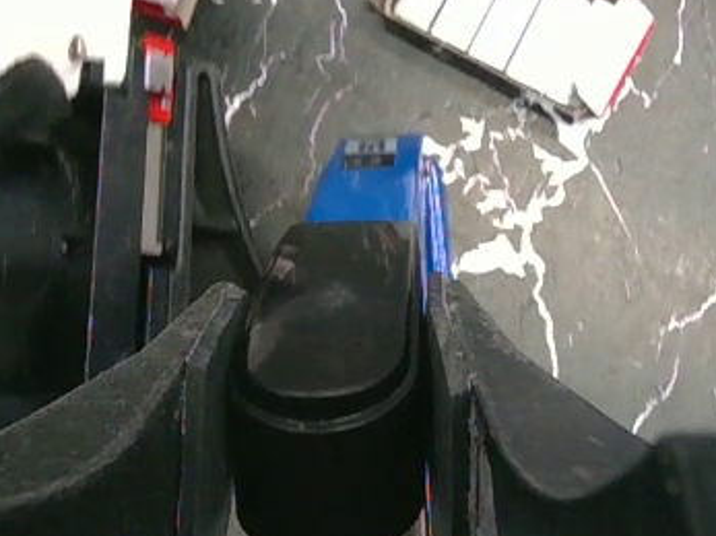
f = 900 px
depth offset pixel (587, 190) relative to pixel (263, 347): 13.3 centimetres
pixel (161, 149) depth estimate: 19.3 centimetres
farther from lens, pixel (133, 188) or pixel (440, 163): Pixel (440, 163)
measured depth of pixel (673, 58): 26.8 centimetres
pixel (362, 126) camera range: 27.4 centimetres
